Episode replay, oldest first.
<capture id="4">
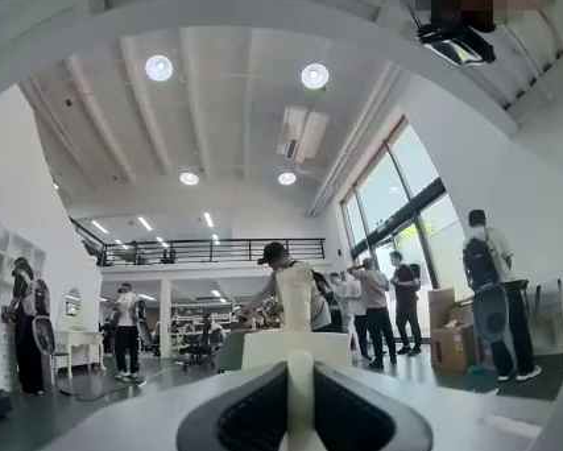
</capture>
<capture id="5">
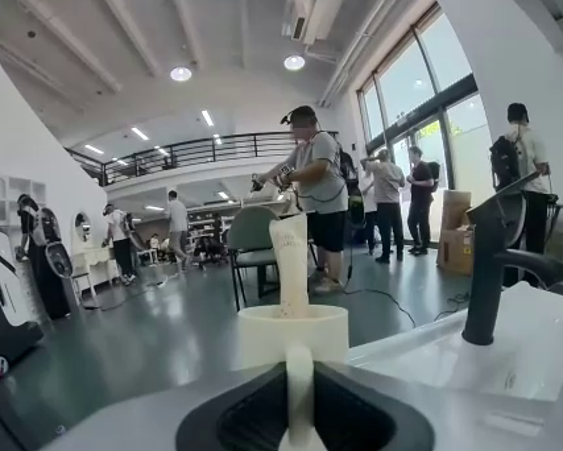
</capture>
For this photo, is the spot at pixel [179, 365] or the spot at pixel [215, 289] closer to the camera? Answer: spot at pixel [179, 365]
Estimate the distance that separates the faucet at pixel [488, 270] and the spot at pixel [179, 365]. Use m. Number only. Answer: 1.28
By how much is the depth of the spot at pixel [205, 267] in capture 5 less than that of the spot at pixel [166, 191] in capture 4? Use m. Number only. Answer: 2.86
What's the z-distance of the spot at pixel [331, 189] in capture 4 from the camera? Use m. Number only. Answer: 6.44
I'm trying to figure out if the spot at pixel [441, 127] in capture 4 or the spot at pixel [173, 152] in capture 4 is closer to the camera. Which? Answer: spot at pixel [441, 127] in capture 4
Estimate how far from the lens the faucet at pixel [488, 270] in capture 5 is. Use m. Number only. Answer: 0.16
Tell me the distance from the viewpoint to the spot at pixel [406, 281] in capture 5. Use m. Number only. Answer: 1.74
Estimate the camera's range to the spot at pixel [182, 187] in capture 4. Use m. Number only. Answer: 7.26
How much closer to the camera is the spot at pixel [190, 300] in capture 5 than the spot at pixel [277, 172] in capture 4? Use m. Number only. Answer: 5.23
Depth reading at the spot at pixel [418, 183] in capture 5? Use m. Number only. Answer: 2.81
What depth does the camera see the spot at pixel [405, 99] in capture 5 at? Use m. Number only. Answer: 3.68
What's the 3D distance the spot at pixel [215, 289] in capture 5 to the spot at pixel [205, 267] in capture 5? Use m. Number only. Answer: 2.10
